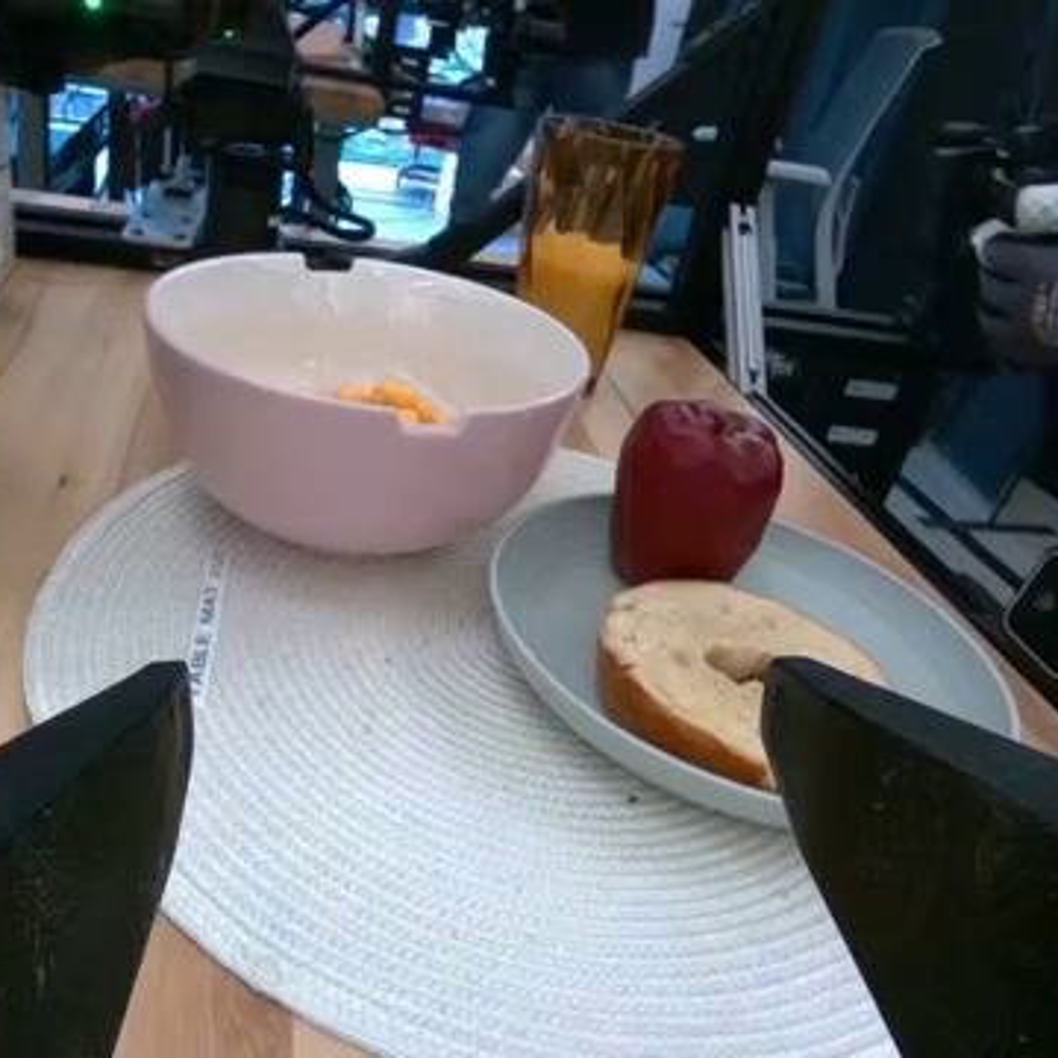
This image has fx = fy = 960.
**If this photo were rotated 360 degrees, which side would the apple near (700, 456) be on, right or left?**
right

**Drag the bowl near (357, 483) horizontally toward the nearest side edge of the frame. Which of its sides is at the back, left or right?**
right

